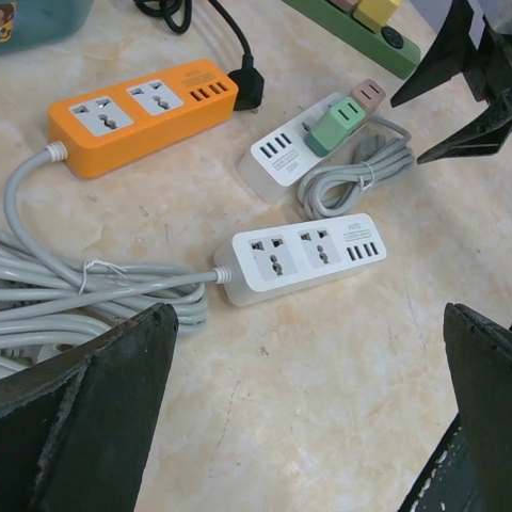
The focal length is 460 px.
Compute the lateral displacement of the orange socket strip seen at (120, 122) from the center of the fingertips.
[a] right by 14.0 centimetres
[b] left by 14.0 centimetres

[b]

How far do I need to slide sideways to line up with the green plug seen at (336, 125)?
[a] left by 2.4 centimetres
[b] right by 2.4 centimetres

[b]

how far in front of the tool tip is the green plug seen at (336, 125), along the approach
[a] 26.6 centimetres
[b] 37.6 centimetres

[a]

